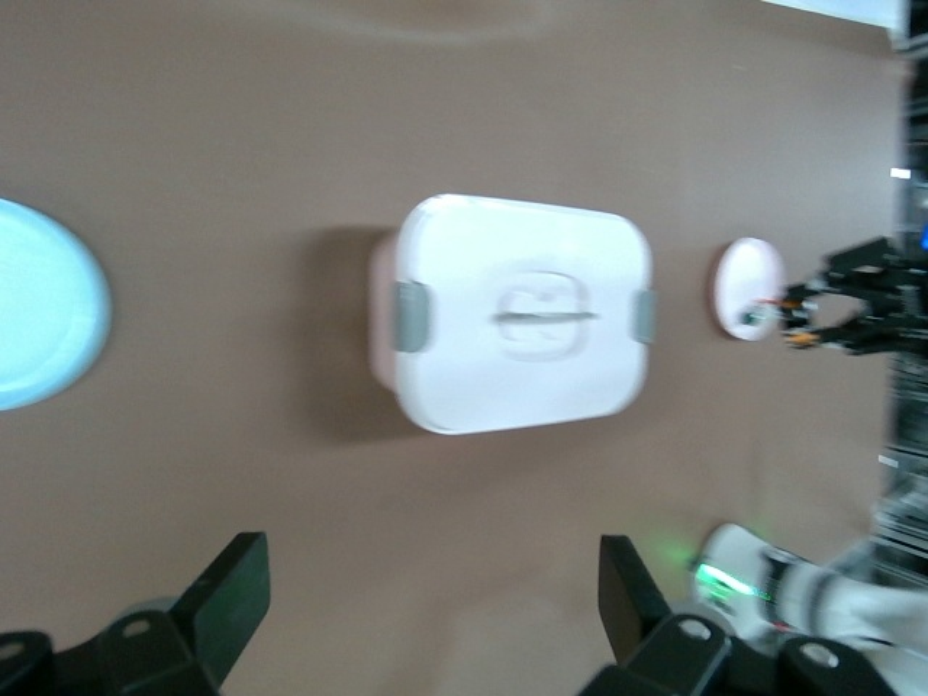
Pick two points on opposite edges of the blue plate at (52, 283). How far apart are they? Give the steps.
Physical size ≈ 15.4 cm
Edge pixels: (55, 222), (55, 393)
Size in pixels = 393 - 222 = 171 px
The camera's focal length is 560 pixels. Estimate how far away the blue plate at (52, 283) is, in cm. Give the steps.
Depth = focal length × physical size / size in pixels = 560 × 15.4 / 171 = 50.4 cm
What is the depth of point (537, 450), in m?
0.824
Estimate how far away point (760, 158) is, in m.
1.031
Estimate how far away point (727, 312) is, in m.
1.004
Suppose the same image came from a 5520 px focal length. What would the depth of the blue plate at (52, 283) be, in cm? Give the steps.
Depth = focal length × physical size / size in pixels = 5520 × 15.4 / 171 = 497.1 cm
